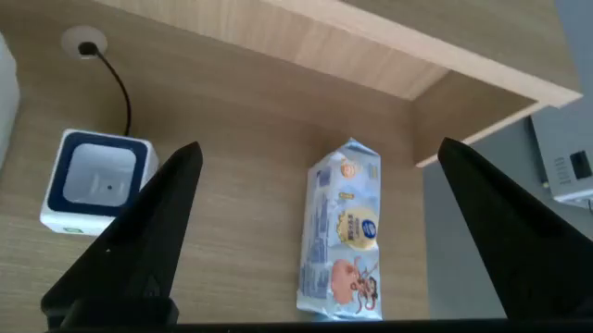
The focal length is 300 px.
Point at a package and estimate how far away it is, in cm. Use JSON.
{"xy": [338, 292], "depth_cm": 33.9}
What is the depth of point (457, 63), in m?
0.303
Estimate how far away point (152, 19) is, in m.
0.475
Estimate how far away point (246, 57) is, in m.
0.515
